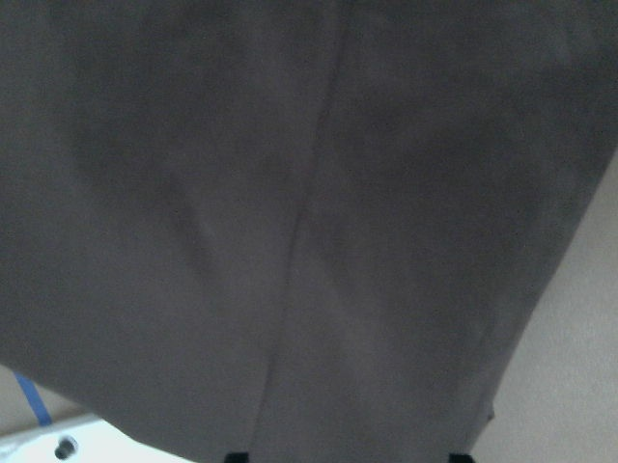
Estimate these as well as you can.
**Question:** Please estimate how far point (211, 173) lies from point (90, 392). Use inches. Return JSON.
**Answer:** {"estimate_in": 6.8}

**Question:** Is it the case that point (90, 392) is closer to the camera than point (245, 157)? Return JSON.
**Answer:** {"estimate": false}

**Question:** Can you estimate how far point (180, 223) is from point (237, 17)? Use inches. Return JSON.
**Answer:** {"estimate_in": 4.5}

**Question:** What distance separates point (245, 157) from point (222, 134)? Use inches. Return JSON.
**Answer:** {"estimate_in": 0.7}

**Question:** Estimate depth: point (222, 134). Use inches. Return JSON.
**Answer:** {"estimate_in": 9.6}

